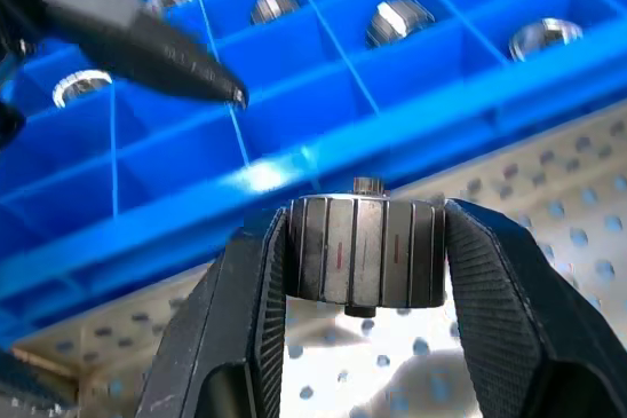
**Question:** I'm about to grab the metal roller near (368, 249). How wide is it (centimeters)? Round it.
**Answer:** 3 cm

**Question:** distance from camera to the metal roller near (368, 249) (centimeters)? Round it.
**Answer:** 9 cm

